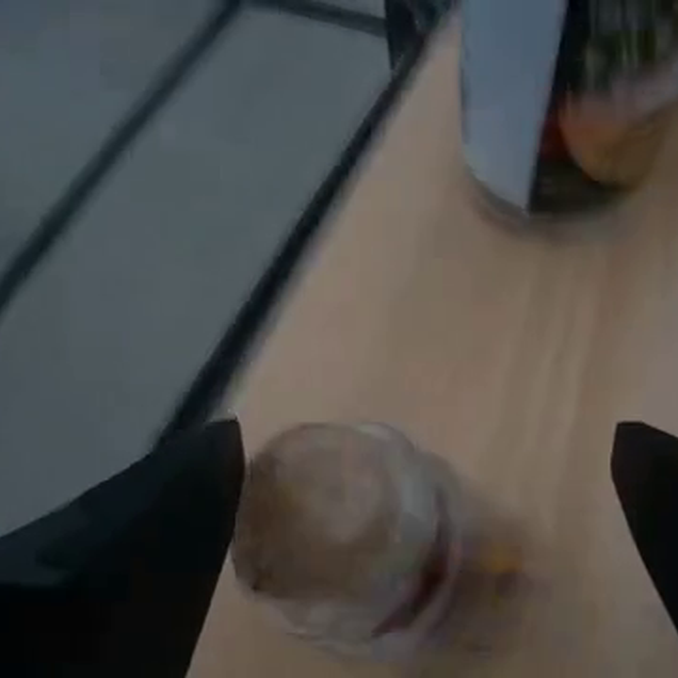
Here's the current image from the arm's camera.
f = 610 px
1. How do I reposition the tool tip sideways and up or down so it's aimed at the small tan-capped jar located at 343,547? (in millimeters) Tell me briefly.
15 mm left and 8 mm down.
